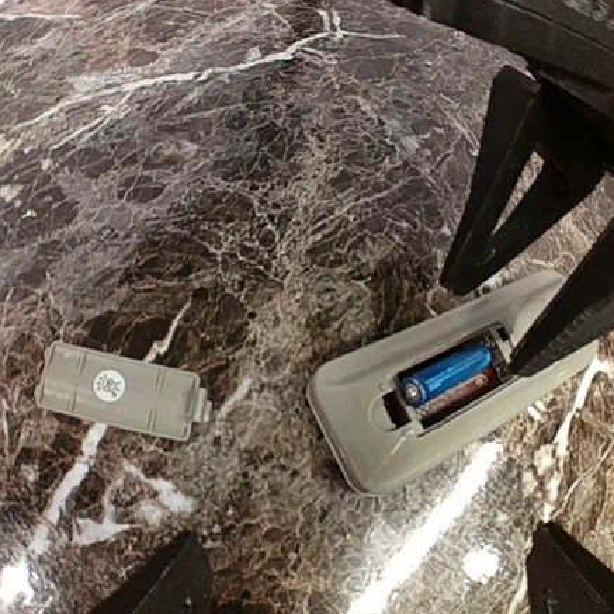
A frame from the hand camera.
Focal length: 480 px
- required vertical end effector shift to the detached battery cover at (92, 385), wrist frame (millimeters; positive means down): -2
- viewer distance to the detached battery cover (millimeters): 144
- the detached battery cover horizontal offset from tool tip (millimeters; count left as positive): 93
